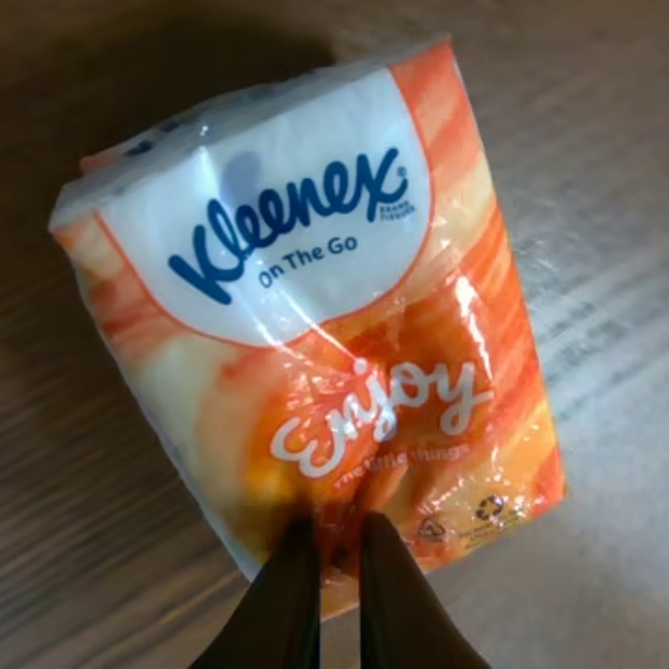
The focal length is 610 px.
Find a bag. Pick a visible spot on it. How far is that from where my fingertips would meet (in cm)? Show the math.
Where the fingertips would meet: pixel (334, 548), depth ≈ 9.5 cm
Bag: pixel (279, 233), depth ≈ 6.8 cm
Ahead = object depth - fingertip depth = 6.8 - 9.5 = -2.7 cm
Right of the fingertips ≈ -0.6 cm
Down from the fingertips ≈ -4.5 cm
Distance = √(ahead² + right² + down²) = √((-2.7)² + (-0.6)² + (-4.5)²) = 5.3 cm
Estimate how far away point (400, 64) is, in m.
0.068
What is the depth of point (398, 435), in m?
0.083
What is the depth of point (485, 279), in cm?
7.8
